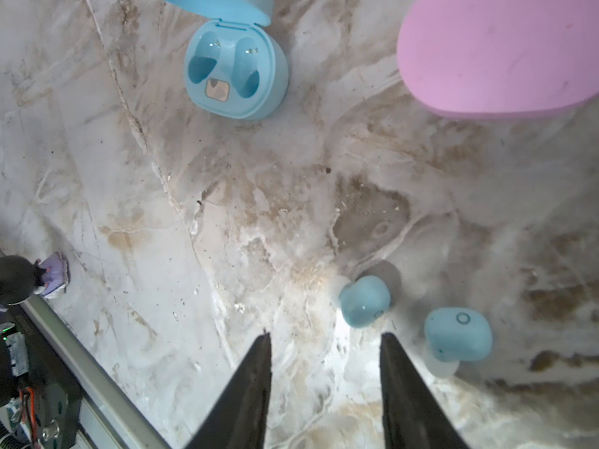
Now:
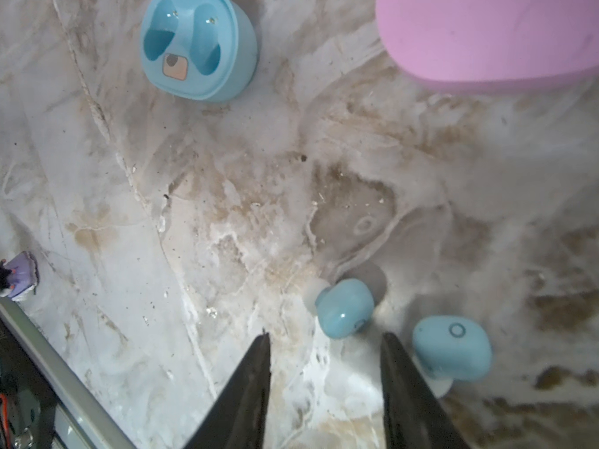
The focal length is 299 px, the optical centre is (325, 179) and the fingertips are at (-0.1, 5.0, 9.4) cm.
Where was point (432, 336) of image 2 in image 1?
[442, 324]
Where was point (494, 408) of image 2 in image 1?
[495, 388]
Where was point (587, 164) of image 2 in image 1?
[571, 179]
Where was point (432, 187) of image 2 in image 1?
[441, 197]
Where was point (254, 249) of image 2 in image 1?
[281, 250]
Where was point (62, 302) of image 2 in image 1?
[92, 300]
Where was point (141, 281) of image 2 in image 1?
[172, 279]
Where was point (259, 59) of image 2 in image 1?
[290, 83]
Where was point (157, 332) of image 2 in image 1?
[186, 326]
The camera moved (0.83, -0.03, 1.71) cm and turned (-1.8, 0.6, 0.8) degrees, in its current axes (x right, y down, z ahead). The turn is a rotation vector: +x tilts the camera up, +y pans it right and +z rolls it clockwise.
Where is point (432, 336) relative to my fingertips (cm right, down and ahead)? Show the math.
Match in image 1: (442, 324)
Lens distortion: small
With the camera's turn undone = (442, 324) rotated by (1.8, -0.6, -0.8) degrees = (439, 310)
Disparity in y = 310 - 336 = -26 px
Pixels from centre = 310 - 179 = 131 px
Depth = (focal length * move down - pixels from centre * move ahead) / disparity = (299 * (-0.03) - 131 * 1.71) / (-26) = (-8.97 - 224.01) / (-26) = -232.98 / (-26) = 9.0 cm
Right of the camera ≈ 3.2 cm
Down from the camera ≈ 4.4 cm
Offset = (right, down, depth) - fingertips = (3.2, 4.4, 9.0) - (-0.1, 5.0, 9.4) = (3.3, -0.6, -0.4) cm
Between the fingers? maybe
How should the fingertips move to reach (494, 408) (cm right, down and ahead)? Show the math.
Match in image 1: (495, 388)
Lens distortion: small
With the camera's turn undone = (495, 388) rotated by (1.8, -0.6, -0.8) degrees = (490, 371)
Disparity in y = 371 - 408 = -37 px
Pixels from centre = 371 - 179 = 192 px
Depth = (focal length * move down - pixels from centre * move ahead) / disparity = (299 * (-0.03) - 192 * 1.71) / (-37) = (-8.97 - 328.32) / (-37) = -337.29 / (-37) = 9.1 cm
Right of the camera ≈ 5.2 cm
Down from the camera ≈ 6.6 cm
Offset = (right, down, depth) - fingertips = (5.2, 6.6, 9.1) - (-0.1, 5.0, 9.4) = (5.3, 1.6, -0.3) cm
Between the fingers? no
